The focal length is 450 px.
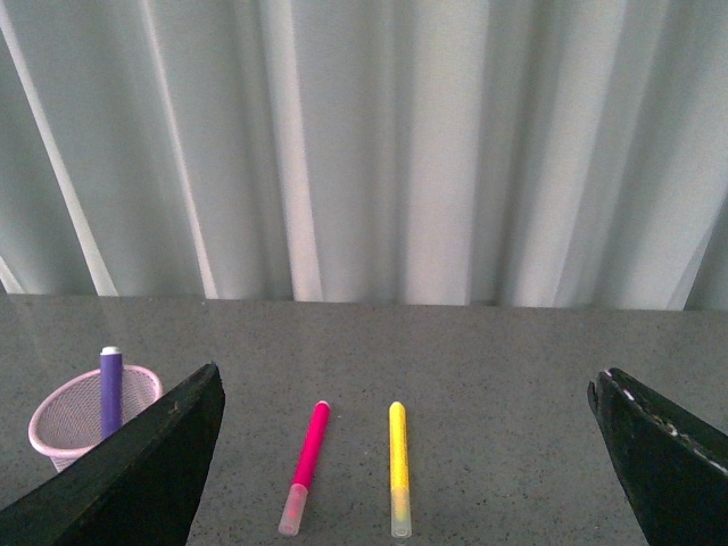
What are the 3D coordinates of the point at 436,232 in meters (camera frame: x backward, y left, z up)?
(-0.595, -0.094, 0.060)

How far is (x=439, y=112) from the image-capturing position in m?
0.517

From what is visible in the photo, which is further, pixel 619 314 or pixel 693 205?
pixel 619 314

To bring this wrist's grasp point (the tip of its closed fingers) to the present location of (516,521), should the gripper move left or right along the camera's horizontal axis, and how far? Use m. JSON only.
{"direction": "right", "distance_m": 0.114}

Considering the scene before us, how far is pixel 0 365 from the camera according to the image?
1.783 ft

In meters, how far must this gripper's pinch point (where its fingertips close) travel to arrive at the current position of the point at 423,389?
0.409

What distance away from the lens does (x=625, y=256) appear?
24.87 inches

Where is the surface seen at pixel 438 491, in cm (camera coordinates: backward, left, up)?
(-38.3, -6.3, -18.2)

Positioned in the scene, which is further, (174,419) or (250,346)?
(250,346)

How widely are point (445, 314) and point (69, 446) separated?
443mm

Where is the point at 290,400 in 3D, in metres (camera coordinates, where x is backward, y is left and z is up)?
(-0.482, 0.079, -0.131)

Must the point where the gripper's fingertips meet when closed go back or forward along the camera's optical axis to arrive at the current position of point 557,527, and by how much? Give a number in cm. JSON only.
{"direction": "forward", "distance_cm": 25.3}

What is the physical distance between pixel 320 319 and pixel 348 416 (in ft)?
0.601

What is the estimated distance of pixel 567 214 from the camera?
1.846ft

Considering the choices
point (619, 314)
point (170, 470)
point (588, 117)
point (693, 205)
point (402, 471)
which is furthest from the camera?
point (619, 314)

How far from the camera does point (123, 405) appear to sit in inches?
13.24

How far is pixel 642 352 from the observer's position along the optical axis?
54.3 centimetres

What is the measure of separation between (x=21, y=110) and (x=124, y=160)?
131 millimetres

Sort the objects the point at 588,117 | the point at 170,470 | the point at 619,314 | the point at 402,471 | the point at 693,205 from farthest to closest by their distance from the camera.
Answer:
the point at 619,314 > the point at 693,205 > the point at 588,117 > the point at 402,471 > the point at 170,470

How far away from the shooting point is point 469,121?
0.515m

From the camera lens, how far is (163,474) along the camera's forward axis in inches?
2.99

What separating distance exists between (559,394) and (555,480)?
11.5cm

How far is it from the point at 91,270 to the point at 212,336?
8.60 inches

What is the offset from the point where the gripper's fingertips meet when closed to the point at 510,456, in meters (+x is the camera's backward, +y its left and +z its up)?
(-0.313, -0.126, -0.141)

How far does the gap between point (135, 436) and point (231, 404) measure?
432 mm

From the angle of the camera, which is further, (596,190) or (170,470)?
(596,190)

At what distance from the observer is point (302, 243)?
0.619 metres
